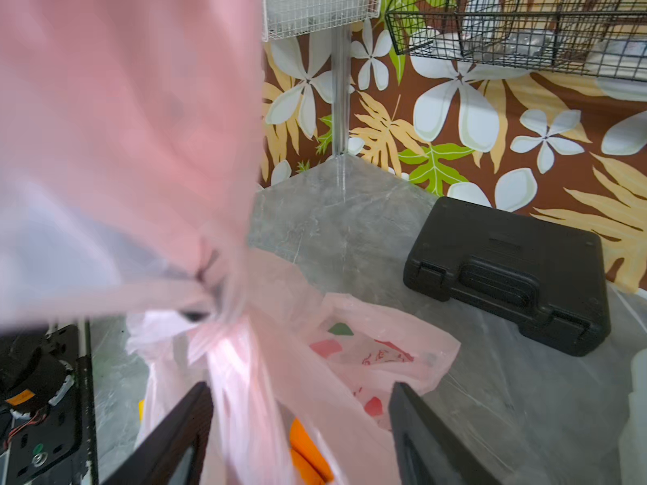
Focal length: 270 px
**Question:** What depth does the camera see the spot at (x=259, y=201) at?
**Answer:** 67 cm

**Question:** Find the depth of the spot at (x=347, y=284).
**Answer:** 47 cm

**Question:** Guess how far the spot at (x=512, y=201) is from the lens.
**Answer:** 56 cm

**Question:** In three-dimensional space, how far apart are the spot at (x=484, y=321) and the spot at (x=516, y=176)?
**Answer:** 28 cm

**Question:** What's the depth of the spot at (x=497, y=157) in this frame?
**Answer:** 55 cm

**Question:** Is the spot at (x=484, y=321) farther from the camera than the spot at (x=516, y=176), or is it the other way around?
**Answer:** the spot at (x=516, y=176)

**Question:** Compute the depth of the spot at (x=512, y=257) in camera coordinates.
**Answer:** 42 cm

